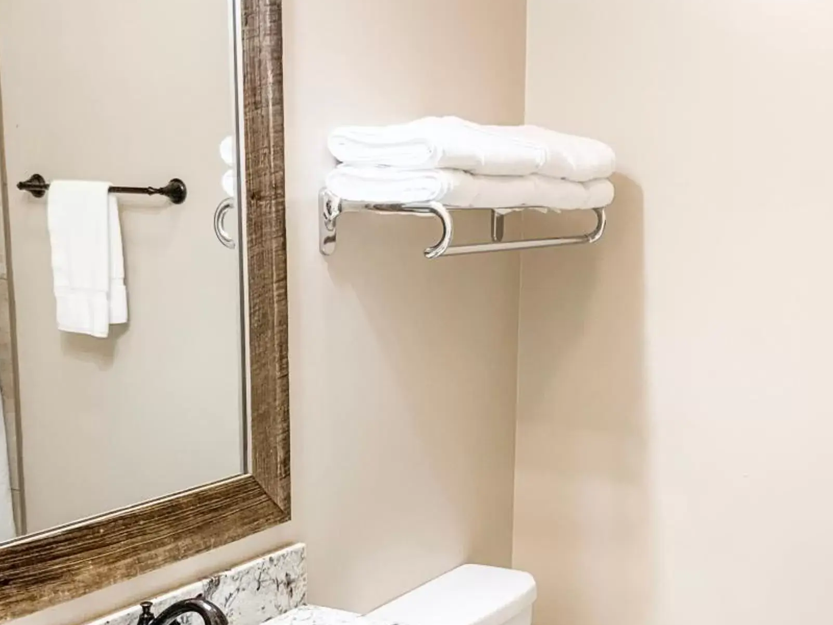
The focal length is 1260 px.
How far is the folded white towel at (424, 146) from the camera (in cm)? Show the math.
Edge pixels: (327, 136), (545, 152)
Actual size ≈ 31.3 cm
Apparent size = √((545 − 327)² + (152 − 136)²) = 219 px
Depth = focal length × actual size ÷ apparent size = 1260 × 31.3 ÷ 219 = 180.1 cm
